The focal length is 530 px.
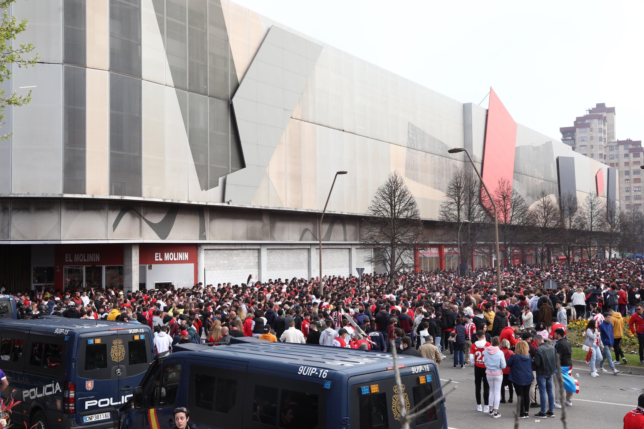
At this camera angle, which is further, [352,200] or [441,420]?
[352,200]

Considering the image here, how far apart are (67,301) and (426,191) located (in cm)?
4193

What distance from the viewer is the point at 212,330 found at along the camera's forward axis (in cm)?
1311

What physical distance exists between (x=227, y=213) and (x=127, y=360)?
27595mm

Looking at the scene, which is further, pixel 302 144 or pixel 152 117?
pixel 302 144

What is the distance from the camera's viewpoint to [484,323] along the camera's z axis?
45.7ft

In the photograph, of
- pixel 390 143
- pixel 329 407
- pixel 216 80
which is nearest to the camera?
pixel 329 407

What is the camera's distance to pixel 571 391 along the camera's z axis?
11320 mm

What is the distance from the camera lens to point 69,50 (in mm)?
29016

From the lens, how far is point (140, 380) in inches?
392

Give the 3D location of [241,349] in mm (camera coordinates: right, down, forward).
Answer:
(-1097, 1836, 7152)

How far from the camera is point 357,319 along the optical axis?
52.9ft

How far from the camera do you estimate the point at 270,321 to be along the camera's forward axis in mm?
16828

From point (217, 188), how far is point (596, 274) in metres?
26.7

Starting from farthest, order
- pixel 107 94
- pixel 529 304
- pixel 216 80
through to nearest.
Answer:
1. pixel 216 80
2. pixel 107 94
3. pixel 529 304

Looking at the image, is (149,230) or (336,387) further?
(149,230)

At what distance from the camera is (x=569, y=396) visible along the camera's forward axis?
38.8ft

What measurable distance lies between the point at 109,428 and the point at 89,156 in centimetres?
2302

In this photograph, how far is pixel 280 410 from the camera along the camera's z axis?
5789 millimetres

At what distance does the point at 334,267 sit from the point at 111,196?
2202 centimetres

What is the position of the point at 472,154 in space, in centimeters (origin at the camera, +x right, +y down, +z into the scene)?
(1820, -723, 6372)

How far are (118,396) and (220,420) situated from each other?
13.1ft

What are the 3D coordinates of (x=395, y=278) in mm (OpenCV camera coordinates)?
(5457, 4755, 39000)
